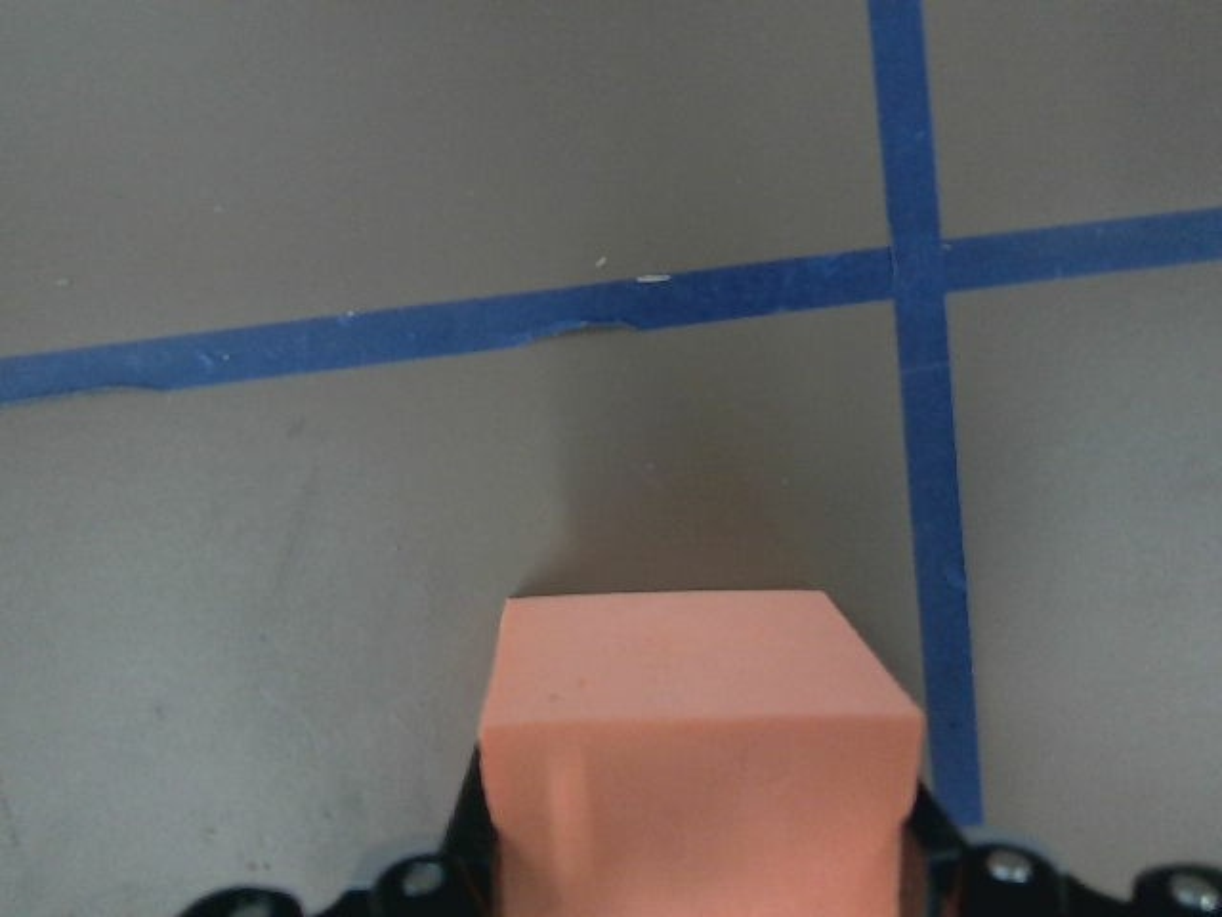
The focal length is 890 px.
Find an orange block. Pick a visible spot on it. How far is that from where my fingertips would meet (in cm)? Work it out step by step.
Where the fingertips would meet: at (681, 780), depth ≈ 16.0 cm
Orange block: at (695, 736), depth ≈ 11.7 cm
Forward = object depth - fingertip depth = 11.7 - 16.0 = -4.3 cm
Right of the fingertips ≈ -0.1 cm
Down from the fingertips ≈ -2.1 cm
Distance = sqrt(forward^2 + right^2 + down^2) = sqrt((-4.3)^2 + (-0.1)^2 + (-2.1)^2) = 4.8 cm
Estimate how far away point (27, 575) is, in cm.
17.1
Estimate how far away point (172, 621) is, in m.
0.173
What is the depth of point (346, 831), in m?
0.181
